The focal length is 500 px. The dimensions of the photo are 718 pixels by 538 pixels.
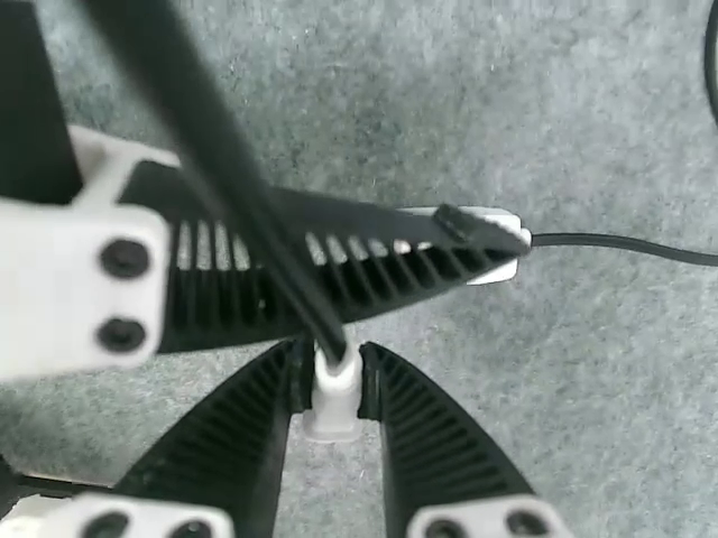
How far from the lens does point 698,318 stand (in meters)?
0.246

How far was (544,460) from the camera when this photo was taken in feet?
0.861

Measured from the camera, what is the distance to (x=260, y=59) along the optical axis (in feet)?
0.633

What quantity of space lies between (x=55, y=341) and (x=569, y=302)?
0.717 ft

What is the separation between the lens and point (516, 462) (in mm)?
262

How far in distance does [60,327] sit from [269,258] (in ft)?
0.092

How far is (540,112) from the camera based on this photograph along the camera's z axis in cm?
20.8

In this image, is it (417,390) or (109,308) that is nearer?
(109,308)

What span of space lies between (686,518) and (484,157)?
9.48 inches

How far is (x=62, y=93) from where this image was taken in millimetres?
191

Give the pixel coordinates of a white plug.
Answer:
(333,401)

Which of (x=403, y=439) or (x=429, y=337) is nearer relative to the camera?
(x=403, y=439)

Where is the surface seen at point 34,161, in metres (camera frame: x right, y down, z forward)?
(-0.042, -0.013, 0.063)

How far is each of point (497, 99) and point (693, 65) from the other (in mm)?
83

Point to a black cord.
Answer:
(214,168)

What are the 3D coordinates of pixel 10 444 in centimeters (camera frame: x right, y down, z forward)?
(-16.6, 8.1, 23.4)

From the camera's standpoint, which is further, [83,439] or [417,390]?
[83,439]

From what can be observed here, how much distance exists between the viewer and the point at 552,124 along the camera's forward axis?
0.690 feet

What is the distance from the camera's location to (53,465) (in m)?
0.239
